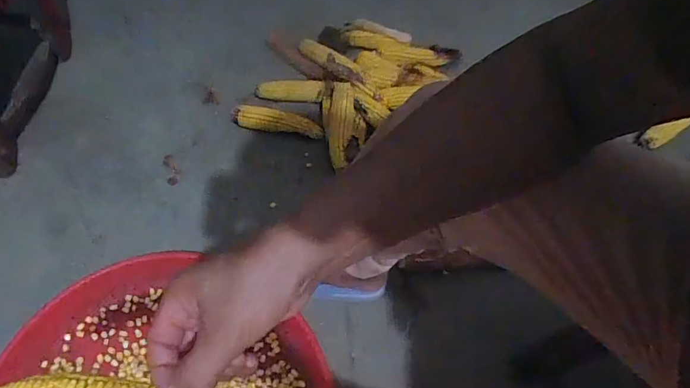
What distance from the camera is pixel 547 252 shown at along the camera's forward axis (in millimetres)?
425

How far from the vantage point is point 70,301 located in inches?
24.98

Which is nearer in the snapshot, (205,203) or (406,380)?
(406,380)

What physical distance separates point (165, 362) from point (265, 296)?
0.278 feet

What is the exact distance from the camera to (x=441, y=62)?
121.3 centimetres

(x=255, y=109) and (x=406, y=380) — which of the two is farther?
(x=255, y=109)

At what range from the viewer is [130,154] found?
0.863 meters

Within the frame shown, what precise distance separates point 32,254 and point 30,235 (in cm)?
3.7

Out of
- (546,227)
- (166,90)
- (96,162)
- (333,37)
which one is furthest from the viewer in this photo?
(333,37)

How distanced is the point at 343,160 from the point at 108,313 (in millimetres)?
519

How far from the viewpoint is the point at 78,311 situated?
2.127ft

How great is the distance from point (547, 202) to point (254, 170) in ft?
2.033

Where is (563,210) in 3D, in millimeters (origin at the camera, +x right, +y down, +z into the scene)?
(178, 12, 398)

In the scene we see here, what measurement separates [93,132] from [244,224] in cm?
39.2

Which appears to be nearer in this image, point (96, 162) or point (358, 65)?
point (96, 162)

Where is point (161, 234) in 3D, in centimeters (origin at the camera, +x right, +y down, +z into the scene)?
(-34.4, 7.6, 78.8)

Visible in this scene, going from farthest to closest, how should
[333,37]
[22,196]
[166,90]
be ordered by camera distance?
[333,37]
[166,90]
[22,196]

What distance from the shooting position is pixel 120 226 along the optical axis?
76.2 centimetres

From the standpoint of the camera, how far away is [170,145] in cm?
89.3

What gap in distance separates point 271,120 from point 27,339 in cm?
59.8

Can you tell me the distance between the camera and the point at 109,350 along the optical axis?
646mm

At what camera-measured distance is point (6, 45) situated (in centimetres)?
86.3

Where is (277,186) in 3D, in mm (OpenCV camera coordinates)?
(-139, -16, 878)
